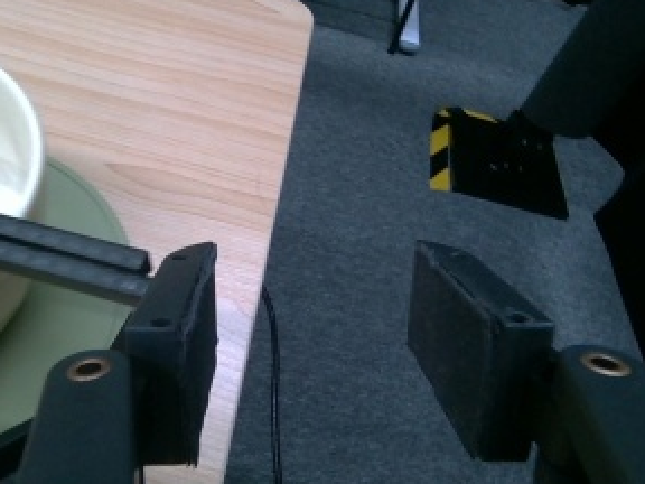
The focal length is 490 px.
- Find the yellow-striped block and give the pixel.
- <491, 162>
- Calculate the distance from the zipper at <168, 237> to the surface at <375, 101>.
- not in frame
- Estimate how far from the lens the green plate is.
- 16.9 cm
